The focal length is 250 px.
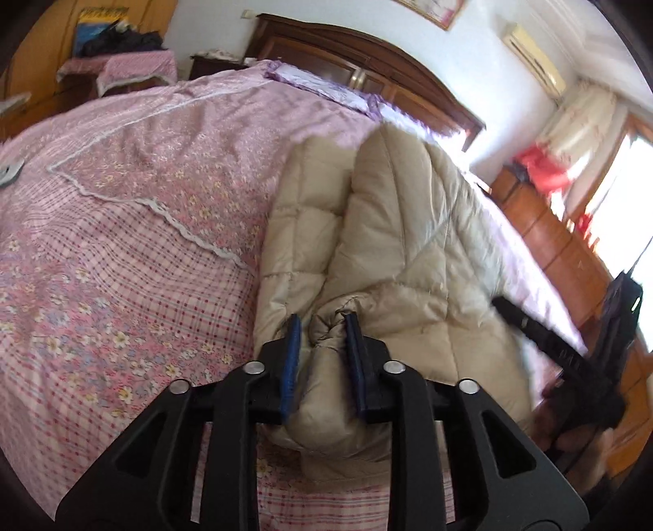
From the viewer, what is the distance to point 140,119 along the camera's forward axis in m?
0.30

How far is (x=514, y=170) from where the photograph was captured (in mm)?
1732

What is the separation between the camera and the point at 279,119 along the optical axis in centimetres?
55.7

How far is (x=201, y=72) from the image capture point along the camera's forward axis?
125.2 centimetres

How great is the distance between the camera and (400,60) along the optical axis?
1421 millimetres

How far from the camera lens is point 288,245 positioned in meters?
0.13

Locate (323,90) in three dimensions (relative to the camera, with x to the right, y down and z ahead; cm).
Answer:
(1.0, -104.1, 126.9)

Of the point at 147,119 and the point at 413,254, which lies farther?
the point at 147,119

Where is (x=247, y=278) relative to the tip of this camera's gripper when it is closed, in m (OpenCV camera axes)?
(-0.056, -0.021, 0.050)

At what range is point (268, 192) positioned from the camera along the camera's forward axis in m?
0.28

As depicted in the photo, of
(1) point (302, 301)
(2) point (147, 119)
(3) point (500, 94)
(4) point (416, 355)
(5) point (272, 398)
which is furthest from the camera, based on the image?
(3) point (500, 94)

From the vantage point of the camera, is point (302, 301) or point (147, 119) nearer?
point (302, 301)

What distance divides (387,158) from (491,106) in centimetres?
248.2

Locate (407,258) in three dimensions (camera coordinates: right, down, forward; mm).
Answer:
(44, -1, 124)

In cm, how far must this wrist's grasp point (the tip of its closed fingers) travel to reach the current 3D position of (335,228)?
5.5

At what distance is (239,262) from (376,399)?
153 millimetres

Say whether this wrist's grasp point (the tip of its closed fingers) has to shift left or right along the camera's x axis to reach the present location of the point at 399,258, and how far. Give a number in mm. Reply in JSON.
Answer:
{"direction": "right", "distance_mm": 40}

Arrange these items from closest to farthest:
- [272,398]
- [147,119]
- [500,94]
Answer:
[272,398] → [147,119] → [500,94]

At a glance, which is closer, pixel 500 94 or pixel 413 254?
pixel 413 254

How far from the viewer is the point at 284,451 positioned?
0.353ft

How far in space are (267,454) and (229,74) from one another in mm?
1315

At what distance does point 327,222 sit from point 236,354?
0.10 m

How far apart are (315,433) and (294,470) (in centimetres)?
6.5

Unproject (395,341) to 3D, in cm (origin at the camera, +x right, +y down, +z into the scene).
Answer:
(3.4, 3.8, 10.8)

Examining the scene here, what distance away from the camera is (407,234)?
126 millimetres

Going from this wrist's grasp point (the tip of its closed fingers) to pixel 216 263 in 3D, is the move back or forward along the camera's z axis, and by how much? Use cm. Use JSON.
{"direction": "forward", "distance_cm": 4.8}

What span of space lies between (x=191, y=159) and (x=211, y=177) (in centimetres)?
5.3
